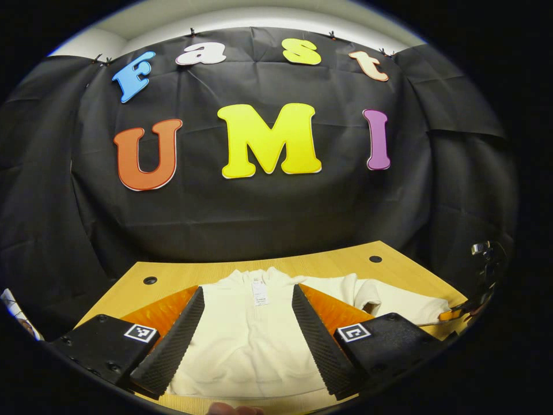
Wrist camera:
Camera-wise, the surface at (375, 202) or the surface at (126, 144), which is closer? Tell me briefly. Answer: the surface at (126, 144)
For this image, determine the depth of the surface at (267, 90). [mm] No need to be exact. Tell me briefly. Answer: About 538 mm.
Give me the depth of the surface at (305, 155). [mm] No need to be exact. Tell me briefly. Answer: Estimated at 609 mm.
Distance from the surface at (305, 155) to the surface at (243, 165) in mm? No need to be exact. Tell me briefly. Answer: Somewhere around 213 mm.
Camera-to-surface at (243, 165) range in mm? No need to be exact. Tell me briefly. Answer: Around 583 mm.
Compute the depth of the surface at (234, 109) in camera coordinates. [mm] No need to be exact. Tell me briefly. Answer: It's roughly 534 mm from the lens.
